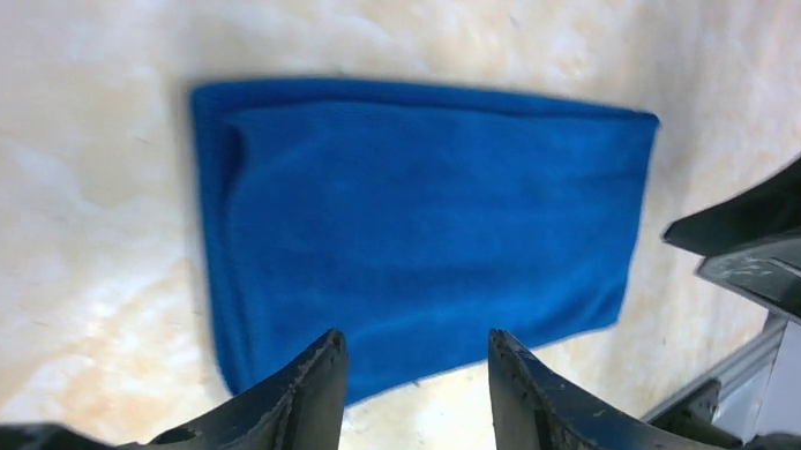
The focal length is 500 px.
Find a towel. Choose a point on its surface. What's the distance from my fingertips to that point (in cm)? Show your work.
Where the fingertips would meet: pixel (416, 341), depth ≈ 14.9 cm
Towel: pixel (420, 210), depth ≈ 24.7 cm
Ahead = object depth - fingertip depth = 24.7 - 14.9 = 9.8 cm
Right of the fingertips ≈ 0.2 cm
Down from the fingertips ≈ -5.2 cm
Total distance = sqrt(ahead^2 + right^2 + down^2) = sqrt(9.8^2 + 0.2^2 + (-5.2)^2) = 11.1 cm
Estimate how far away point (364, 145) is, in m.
0.218
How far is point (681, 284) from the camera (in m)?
0.478
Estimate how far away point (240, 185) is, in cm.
19.2
